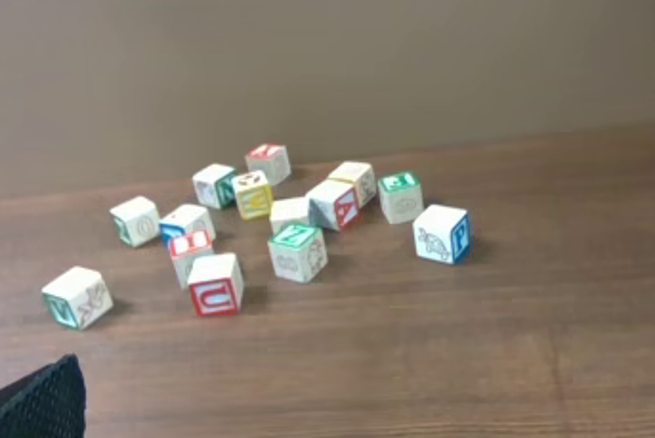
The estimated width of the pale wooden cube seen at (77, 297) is 0.04 m.
